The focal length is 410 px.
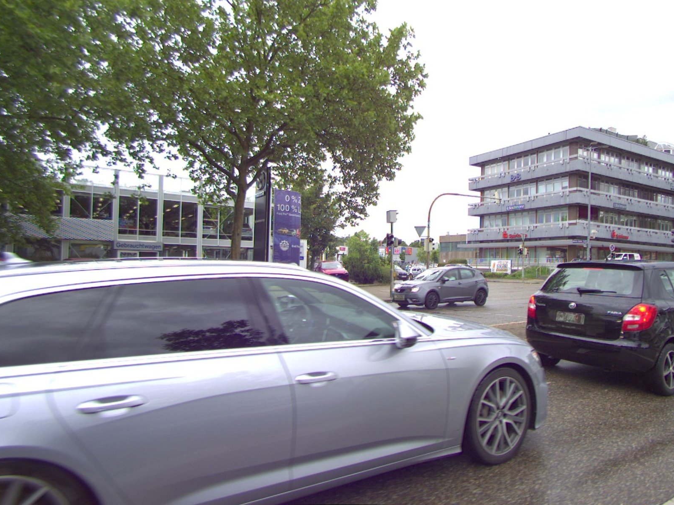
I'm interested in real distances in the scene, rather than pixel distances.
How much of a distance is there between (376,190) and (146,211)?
27.7 metres

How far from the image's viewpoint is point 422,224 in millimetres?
27502

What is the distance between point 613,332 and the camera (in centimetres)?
463

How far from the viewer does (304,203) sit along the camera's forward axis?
1614 inches

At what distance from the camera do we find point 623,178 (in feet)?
188

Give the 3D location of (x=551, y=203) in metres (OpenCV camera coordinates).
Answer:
(28.19, -6.21, 53.99)

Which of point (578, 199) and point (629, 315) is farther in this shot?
point (578, 199)

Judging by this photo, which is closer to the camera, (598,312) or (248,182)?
(598,312)

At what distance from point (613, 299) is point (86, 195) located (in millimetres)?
28031

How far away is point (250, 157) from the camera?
15.1 m

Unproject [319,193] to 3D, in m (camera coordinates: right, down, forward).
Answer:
(-1.67, -5.57, 41.12)

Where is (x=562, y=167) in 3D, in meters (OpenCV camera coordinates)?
(28.54, -10.34, 52.07)

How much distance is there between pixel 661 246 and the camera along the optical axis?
62.4 meters

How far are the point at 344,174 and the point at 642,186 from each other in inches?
2469

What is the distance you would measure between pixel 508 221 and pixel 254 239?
4134cm

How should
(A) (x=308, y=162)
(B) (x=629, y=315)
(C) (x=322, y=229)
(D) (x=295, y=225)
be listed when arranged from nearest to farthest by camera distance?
(B) (x=629, y=315) < (A) (x=308, y=162) < (D) (x=295, y=225) < (C) (x=322, y=229)

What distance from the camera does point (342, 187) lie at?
18304 millimetres

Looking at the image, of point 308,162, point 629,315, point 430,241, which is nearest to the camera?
point 629,315

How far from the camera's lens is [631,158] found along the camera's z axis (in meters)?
59.0

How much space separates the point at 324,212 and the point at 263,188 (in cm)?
1938

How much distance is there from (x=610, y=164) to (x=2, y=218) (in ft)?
204

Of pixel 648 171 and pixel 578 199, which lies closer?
pixel 578 199

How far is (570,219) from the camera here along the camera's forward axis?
51.7 metres
